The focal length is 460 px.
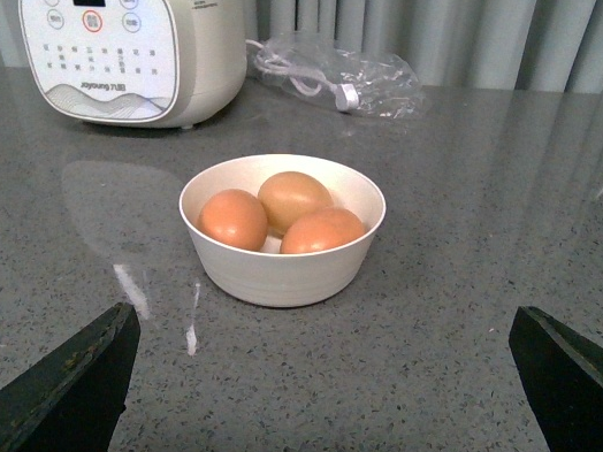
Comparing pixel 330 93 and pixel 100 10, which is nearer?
pixel 100 10

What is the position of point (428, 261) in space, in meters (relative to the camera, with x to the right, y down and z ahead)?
(0.083, 0.023, 0.303)

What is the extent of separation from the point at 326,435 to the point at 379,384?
0.122ft

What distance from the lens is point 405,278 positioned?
0.29 metres

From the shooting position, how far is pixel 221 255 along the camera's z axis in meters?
0.23

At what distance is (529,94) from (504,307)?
49.6cm

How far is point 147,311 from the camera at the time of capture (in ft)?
0.83

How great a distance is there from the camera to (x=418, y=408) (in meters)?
0.21

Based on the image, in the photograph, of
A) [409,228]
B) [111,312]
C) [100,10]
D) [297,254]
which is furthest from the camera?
[100,10]

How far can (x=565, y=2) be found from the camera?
0.63 m

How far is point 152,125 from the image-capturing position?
1.475ft

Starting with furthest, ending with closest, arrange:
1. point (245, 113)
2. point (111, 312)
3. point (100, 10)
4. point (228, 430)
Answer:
point (245, 113)
point (100, 10)
point (228, 430)
point (111, 312)

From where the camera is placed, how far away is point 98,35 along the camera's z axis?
0.40 meters

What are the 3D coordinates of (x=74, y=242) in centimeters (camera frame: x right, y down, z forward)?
(-15.5, 1.1, 30.5)

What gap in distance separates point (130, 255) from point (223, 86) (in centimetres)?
24.5

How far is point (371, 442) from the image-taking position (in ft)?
0.63

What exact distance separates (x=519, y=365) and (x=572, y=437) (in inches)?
0.69

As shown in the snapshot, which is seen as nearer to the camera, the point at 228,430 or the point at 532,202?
the point at 228,430

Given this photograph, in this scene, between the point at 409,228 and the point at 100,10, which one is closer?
the point at 409,228

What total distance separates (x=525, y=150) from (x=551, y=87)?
0.28m

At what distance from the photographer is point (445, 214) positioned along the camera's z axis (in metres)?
0.36

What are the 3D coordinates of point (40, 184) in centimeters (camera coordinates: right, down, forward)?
(-22.0, -3.5, 37.4)

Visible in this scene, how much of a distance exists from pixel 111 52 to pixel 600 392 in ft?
1.43
